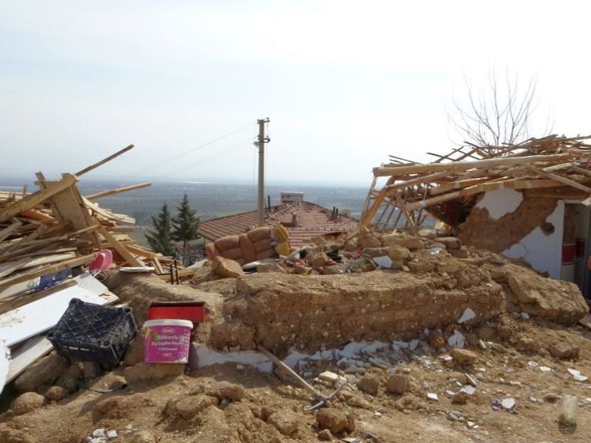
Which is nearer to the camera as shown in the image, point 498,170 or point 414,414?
point 414,414

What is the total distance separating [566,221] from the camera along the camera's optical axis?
8.93 metres

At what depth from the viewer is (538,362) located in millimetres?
5230

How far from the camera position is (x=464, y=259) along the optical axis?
21.5 ft

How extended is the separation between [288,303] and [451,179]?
582 centimetres

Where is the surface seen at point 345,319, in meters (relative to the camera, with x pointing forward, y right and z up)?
(5.14, 0.51, -1.01)

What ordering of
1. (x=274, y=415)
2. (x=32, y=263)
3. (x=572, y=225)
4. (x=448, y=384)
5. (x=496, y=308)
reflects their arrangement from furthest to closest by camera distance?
(x=572, y=225)
(x=32, y=263)
(x=496, y=308)
(x=448, y=384)
(x=274, y=415)

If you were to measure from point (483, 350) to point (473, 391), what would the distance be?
38.0 inches

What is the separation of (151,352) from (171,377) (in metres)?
0.27

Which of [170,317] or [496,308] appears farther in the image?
[496,308]

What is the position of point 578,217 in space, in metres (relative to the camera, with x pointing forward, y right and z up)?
(9.18, 5.36, 0.07)

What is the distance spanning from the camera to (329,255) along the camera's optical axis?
699 centimetres

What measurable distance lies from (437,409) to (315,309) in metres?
1.47

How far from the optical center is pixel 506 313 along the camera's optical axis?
5991 mm

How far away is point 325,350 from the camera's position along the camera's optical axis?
4991 millimetres

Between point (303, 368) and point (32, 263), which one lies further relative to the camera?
point (32, 263)

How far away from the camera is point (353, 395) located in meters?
4.29

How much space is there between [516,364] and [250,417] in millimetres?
3062

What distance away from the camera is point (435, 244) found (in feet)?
22.7

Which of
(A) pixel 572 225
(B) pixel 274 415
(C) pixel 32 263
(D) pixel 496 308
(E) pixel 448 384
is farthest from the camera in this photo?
(A) pixel 572 225

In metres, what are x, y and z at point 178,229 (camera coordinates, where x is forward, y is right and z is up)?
(39.74, -8.96, -0.58)

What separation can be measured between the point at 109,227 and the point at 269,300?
5.18 meters

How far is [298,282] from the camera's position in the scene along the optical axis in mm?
5114
